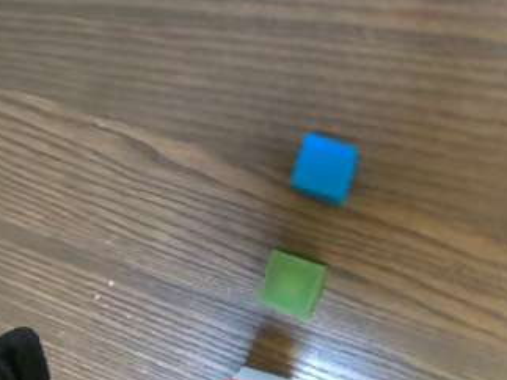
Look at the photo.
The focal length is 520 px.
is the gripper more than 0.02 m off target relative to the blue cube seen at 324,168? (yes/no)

Yes.

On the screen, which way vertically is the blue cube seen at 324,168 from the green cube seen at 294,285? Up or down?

up

